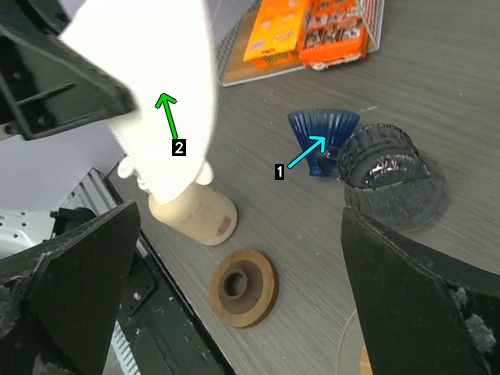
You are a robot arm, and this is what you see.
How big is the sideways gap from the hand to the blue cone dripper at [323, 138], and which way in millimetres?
Right 100 mm
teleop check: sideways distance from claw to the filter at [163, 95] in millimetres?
Left 39 mm
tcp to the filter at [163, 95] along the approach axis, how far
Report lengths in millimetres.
69 mm
